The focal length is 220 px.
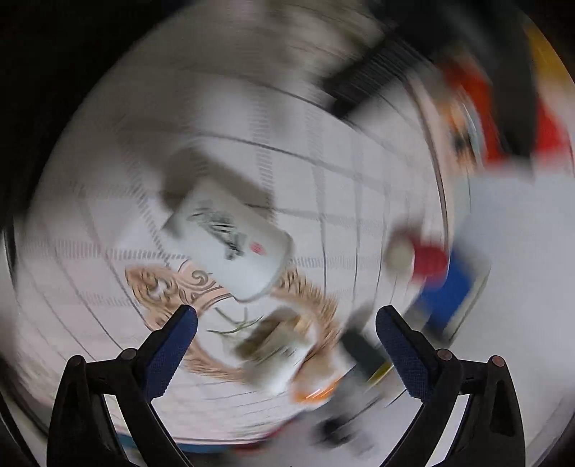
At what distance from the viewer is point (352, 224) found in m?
0.260

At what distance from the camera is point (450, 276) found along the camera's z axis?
83.7 centimetres

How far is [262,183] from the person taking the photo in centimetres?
19.6

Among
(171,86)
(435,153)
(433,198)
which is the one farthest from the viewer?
(433,198)

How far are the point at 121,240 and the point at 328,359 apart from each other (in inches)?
13.94

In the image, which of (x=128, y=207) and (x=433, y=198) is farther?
(x=433, y=198)

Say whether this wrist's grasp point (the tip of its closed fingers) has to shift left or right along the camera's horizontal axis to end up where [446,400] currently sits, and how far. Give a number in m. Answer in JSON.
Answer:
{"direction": "right", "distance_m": 0.045}

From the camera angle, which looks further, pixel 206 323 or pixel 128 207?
pixel 206 323

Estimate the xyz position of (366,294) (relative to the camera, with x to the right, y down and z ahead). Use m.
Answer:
(0.132, 0.084, 0.346)

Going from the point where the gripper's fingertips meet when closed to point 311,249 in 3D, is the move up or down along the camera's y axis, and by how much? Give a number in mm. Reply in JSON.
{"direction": "up", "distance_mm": 29}

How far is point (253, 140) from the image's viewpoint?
0.569ft

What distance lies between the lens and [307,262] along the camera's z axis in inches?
10.31

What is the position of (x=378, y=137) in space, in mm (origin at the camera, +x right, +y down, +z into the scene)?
(104, -119, 214)

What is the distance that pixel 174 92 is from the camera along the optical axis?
12.8cm

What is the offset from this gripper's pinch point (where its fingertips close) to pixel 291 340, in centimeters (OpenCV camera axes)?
(0.5, 8.1, 12.4)

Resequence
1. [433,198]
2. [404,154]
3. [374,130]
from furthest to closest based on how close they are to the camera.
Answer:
[433,198]
[404,154]
[374,130]

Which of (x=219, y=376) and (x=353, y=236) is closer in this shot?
(x=353, y=236)

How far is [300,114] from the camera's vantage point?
0.175 metres

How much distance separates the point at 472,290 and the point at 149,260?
1.257 meters

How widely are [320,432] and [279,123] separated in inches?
86.76

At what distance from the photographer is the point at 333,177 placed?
8.63 inches

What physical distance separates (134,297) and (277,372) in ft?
0.633

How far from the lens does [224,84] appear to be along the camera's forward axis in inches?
5.53

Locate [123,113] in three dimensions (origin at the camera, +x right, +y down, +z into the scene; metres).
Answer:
(-0.129, -0.103, 0.118)

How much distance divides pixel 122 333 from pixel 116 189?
0.614ft

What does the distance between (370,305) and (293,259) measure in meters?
0.207

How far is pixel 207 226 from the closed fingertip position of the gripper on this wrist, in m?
0.074
